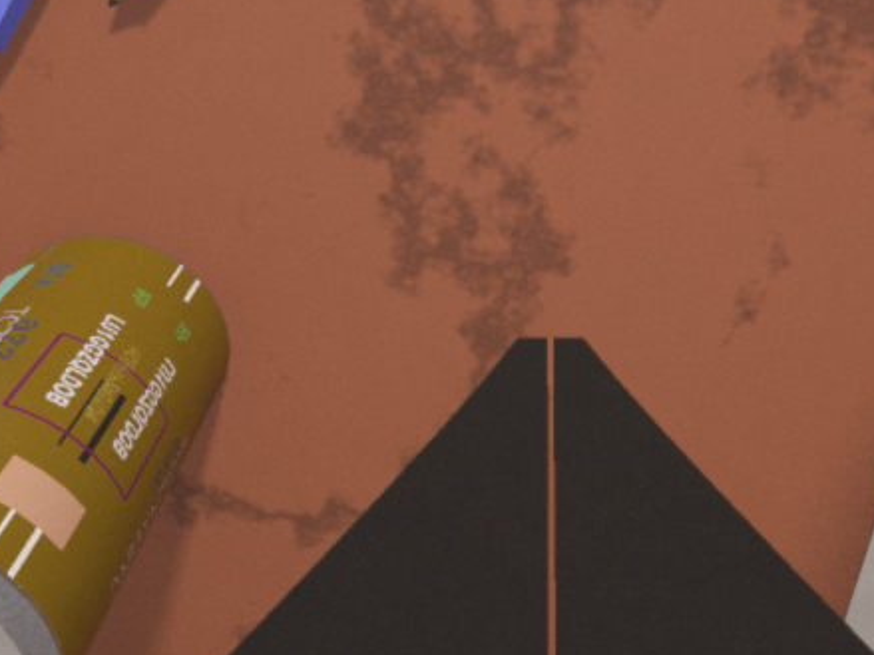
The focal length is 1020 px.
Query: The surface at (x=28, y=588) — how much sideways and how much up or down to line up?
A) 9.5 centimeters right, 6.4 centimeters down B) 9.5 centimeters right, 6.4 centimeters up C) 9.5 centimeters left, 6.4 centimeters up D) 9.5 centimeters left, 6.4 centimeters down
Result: D
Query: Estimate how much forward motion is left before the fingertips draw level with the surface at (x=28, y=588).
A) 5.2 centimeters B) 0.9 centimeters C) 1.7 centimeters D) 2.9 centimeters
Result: D
